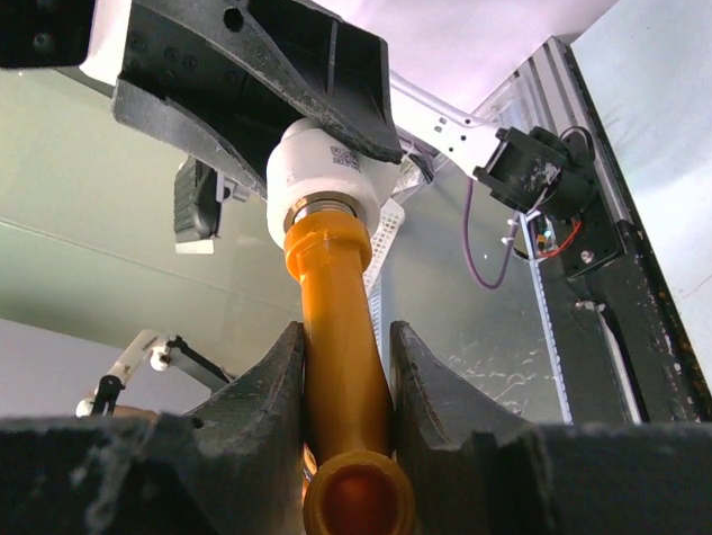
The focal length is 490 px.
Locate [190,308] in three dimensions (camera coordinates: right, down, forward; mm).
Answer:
(-612, 150, 1788)

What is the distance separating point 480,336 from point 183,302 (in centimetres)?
135.6

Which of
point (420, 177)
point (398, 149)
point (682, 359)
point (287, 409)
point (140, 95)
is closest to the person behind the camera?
point (287, 409)

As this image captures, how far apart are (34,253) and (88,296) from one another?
0.234 metres

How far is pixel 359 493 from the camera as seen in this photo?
92mm

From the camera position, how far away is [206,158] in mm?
208

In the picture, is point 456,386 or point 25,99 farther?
point 25,99

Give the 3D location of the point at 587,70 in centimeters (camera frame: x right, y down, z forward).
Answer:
(32.1, -27.3, 66.8)

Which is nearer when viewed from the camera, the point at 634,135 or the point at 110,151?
the point at 634,135

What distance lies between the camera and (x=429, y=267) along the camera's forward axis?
0.834 meters

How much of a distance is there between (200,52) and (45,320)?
1950 millimetres

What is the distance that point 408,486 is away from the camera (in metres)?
0.089

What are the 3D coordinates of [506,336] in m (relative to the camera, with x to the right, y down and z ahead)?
(0.196, 0.089, 0.630)

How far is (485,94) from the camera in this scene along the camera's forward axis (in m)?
0.851

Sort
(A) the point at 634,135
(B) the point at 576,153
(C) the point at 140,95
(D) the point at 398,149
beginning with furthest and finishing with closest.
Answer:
(B) the point at 576,153 → (A) the point at 634,135 → (C) the point at 140,95 → (D) the point at 398,149

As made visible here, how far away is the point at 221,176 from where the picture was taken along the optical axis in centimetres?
67.6

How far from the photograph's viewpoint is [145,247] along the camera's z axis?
1561 millimetres

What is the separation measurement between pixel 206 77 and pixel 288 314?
1.684 metres

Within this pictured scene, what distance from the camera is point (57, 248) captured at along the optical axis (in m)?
1.533

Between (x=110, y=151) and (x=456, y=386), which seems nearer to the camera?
(x=456, y=386)

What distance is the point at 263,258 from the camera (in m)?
1.646

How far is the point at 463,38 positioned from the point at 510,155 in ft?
1.140

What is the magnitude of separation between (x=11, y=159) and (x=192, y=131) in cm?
141.5
